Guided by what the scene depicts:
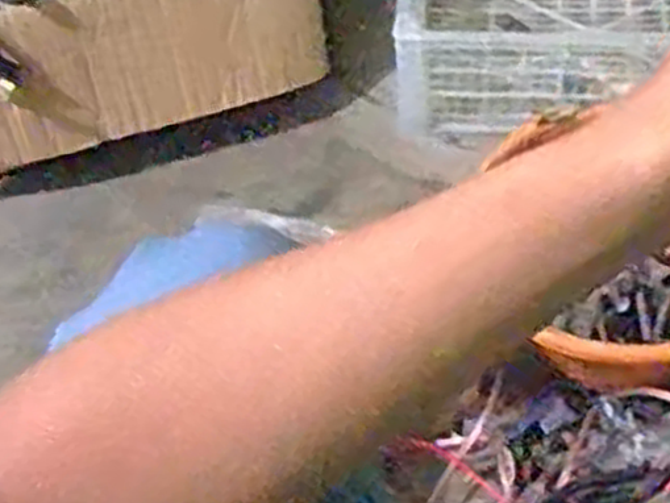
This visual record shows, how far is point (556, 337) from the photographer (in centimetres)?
77.8

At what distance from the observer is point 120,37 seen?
1032 mm

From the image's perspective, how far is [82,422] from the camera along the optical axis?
12.49 inches

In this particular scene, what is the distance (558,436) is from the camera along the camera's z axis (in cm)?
85.3

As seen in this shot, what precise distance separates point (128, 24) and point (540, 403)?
55.6 cm

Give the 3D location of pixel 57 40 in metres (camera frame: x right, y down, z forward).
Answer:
(-0.279, -0.212, 0.983)

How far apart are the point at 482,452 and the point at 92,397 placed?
1.926 ft

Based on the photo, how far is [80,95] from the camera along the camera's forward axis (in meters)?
1.029

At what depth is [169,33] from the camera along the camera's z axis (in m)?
1.055

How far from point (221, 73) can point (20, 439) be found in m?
0.838

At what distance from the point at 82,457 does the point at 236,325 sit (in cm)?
6.4

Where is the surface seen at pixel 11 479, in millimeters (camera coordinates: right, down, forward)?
(-102, 72, 313)

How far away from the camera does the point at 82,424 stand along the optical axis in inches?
12.50

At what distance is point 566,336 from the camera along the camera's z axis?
77.7 cm

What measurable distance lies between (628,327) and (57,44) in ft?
1.970

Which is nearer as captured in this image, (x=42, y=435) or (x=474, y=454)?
(x=42, y=435)

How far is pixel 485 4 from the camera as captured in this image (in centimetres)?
122.5

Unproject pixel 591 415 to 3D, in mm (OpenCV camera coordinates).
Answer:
(212, 135, 857)

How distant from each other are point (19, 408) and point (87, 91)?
0.765 metres
